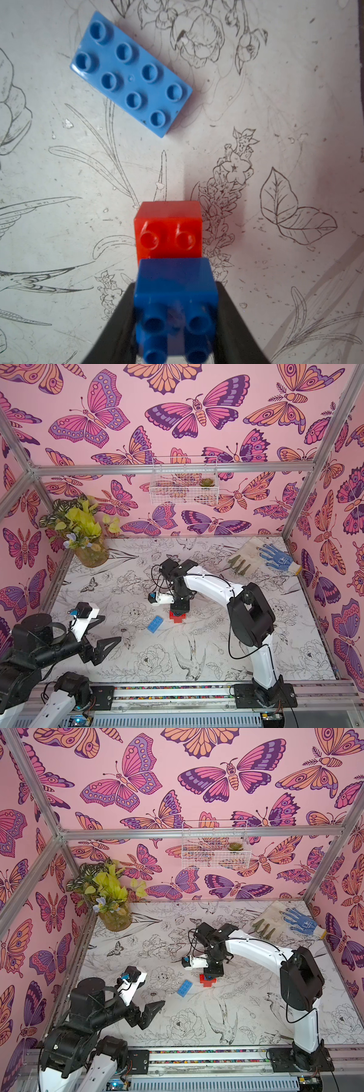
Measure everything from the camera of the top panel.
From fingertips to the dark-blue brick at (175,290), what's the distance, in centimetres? about 2.0 centimetres
